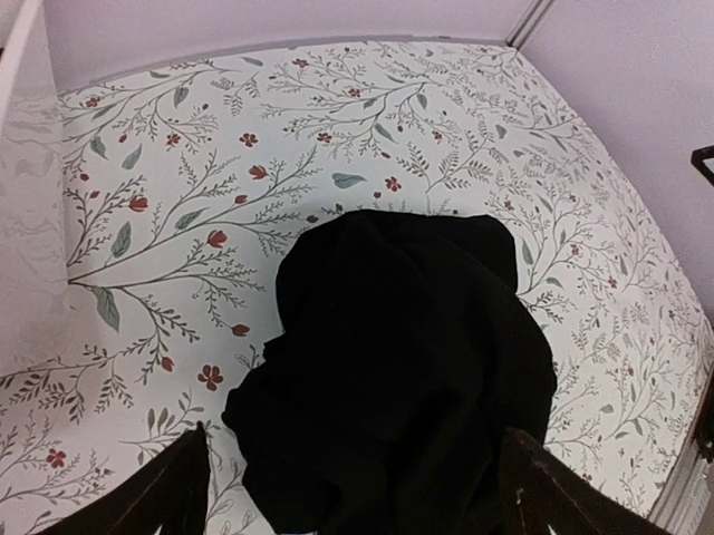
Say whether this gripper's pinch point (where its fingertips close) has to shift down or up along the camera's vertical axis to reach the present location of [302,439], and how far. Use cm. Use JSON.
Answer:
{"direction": "down", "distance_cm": 3.8}

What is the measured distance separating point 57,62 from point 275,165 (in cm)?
27.0

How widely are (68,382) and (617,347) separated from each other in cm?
52.6

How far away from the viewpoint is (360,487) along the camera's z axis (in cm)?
17.2

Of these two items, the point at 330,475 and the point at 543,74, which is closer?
the point at 330,475

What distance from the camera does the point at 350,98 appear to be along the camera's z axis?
39.7cm

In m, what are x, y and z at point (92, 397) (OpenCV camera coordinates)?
(-0.174, 0.090, 0.201)

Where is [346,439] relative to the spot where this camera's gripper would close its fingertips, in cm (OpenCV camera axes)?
(-0.4, 3.7, 8.4)

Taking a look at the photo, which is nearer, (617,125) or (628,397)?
(628,397)

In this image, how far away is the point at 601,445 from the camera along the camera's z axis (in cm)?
29.9

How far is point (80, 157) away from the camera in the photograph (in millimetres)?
269

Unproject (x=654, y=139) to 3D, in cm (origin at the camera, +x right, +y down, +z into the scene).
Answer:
(54.5, -22.2, 51.5)

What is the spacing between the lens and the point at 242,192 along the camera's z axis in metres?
0.304

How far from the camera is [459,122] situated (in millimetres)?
440

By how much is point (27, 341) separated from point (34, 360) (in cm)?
1.4

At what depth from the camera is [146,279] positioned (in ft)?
0.814

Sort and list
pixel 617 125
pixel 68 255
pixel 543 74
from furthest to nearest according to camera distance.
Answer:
pixel 543 74
pixel 617 125
pixel 68 255

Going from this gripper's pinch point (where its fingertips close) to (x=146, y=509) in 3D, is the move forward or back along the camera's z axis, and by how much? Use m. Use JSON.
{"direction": "back", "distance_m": 0.036}

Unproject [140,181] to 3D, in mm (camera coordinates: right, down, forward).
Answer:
(-178, -68, 278)

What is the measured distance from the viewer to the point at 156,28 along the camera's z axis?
1.038 ft

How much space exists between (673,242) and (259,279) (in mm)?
697

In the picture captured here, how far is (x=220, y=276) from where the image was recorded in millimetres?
267

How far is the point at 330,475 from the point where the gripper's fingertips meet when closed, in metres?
0.096

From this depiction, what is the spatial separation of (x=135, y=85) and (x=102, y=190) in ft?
0.449

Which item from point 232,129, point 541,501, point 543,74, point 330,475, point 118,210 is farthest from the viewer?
point 543,74

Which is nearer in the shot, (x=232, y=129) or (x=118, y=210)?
(x=118, y=210)

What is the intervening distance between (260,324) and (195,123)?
20.2 cm
